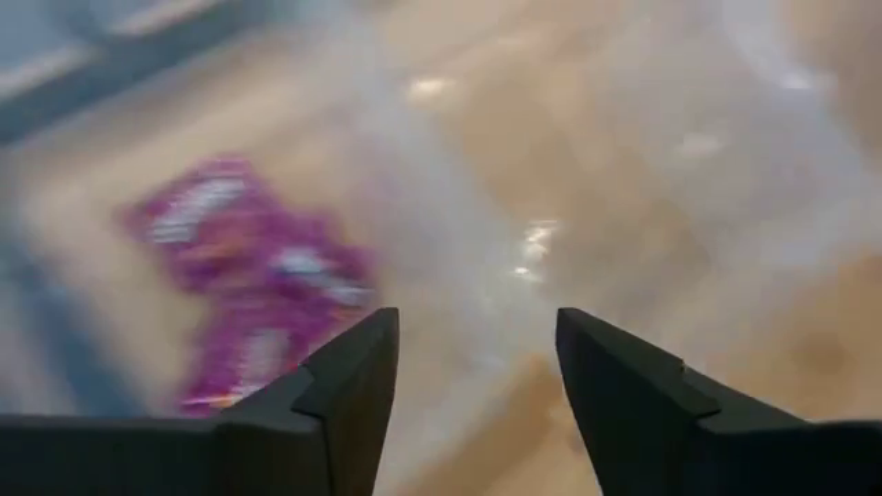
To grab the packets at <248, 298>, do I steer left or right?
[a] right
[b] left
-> b
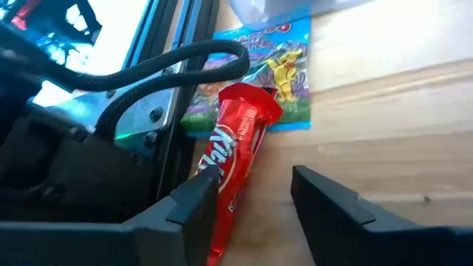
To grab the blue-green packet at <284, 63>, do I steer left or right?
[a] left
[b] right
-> b
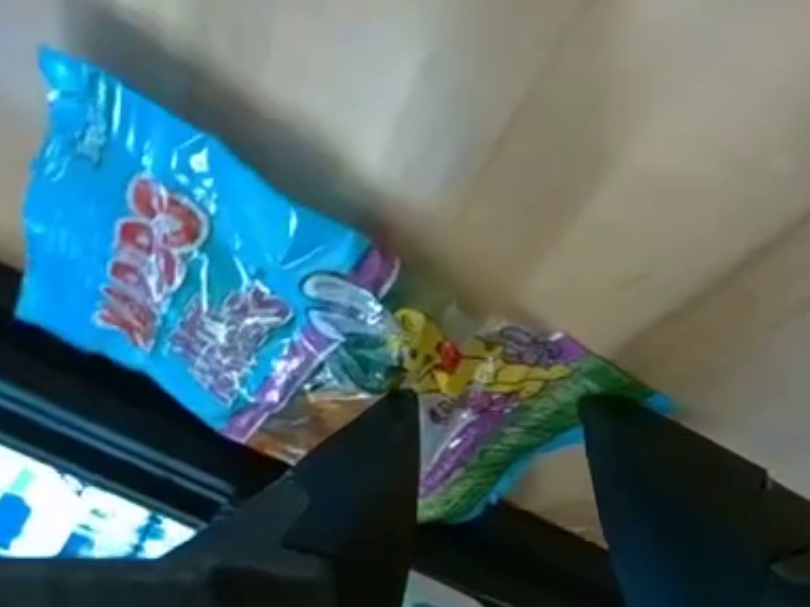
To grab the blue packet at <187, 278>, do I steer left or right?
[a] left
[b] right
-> a
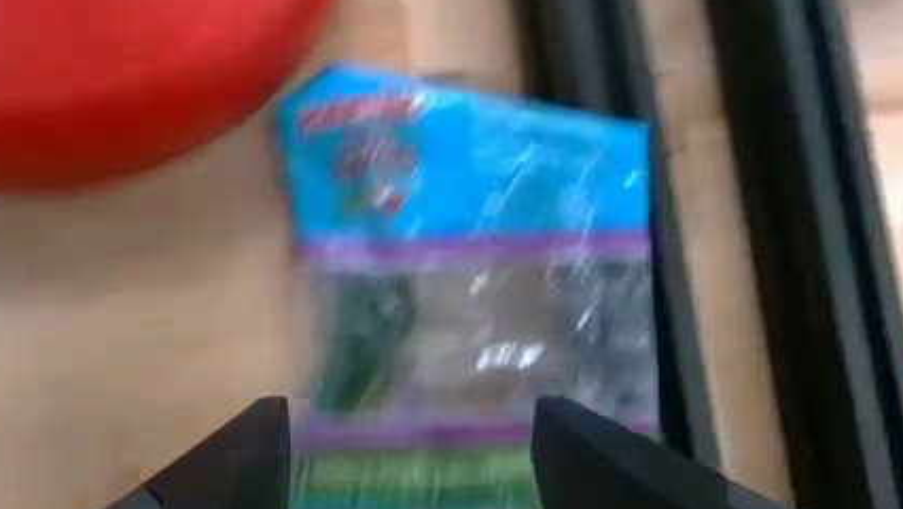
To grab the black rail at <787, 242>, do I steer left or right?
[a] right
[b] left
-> a
